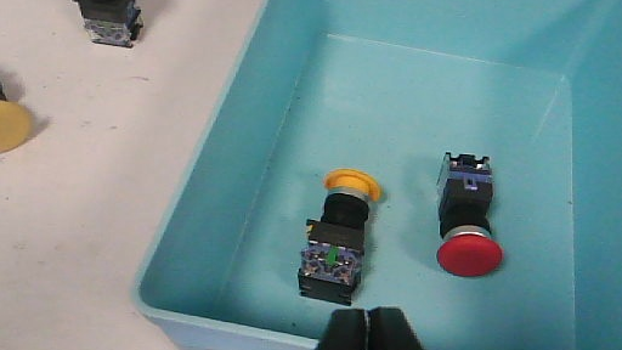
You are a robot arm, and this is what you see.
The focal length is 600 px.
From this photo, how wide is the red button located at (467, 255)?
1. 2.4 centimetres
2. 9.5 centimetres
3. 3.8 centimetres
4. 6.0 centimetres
3.
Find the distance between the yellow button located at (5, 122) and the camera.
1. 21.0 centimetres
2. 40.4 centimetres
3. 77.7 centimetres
2.
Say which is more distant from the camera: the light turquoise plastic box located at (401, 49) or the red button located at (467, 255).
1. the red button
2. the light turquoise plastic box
2.
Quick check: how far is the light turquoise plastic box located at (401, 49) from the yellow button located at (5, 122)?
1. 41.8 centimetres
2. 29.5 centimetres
2.
